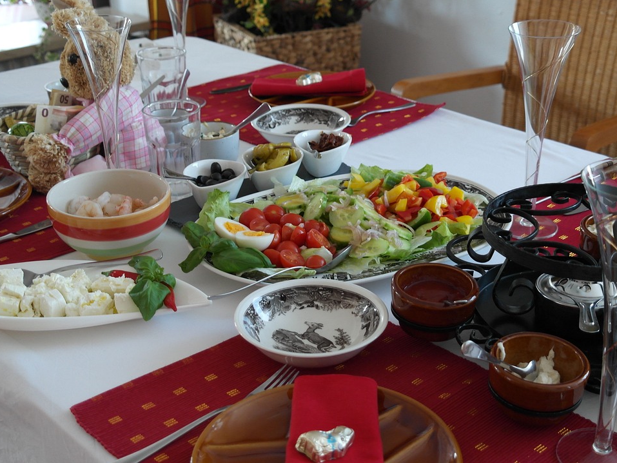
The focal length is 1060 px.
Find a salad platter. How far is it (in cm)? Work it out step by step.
Pixel: (376, 266)
Edge pixels: (205, 266), (495, 195)
Size in pixels = sqrt((495 - 205)^2 + (266 - 195)^2) = 299 px
Actual size: about 32.3 cm
Depth = focal length * actual size / size in pixels = 1060 * 32.3 / 299 = 114.5 cm
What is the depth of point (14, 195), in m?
1.34
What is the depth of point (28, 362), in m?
1.00
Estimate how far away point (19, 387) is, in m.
0.97
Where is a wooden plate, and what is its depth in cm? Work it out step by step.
Pixel: (273, 425)
Edge pixels: (199, 437), (451, 433)
Size in pixels = sqrt((451 - 199)^2 + (437 - 433)^2) = 252 px
Actual size: about 20.9 cm
Depth = focal length * actual size / size in pixels = 1060 * 20.9 / 252 = 87.9 cm
